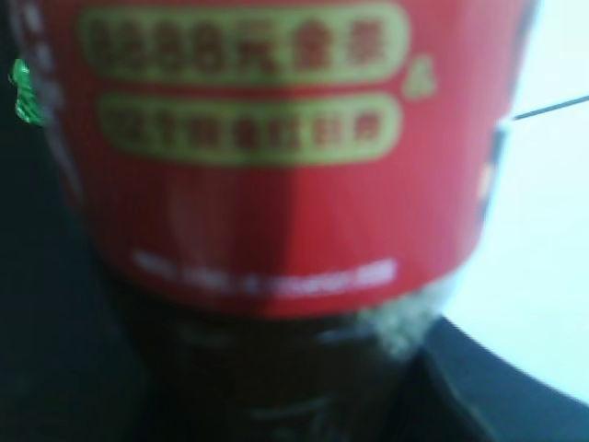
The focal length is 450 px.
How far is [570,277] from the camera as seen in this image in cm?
37.6

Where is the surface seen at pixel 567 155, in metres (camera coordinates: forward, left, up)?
(0.336, -0.199, 0.036)

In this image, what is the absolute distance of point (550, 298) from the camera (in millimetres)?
387

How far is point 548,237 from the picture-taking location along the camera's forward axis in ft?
1.209

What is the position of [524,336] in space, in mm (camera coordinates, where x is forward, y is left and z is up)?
(403, -201, -117)

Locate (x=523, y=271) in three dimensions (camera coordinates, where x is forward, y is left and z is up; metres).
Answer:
(0.388, -0.193, -0.057)

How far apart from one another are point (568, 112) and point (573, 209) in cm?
7.8

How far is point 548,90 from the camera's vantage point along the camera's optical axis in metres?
0.320

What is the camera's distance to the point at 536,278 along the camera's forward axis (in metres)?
0.386

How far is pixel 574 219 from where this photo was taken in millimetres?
355

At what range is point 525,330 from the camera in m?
0.402

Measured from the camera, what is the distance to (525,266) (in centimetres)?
38.5

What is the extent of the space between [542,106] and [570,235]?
10.9 centimetres

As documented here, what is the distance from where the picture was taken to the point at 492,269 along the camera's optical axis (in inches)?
15.63
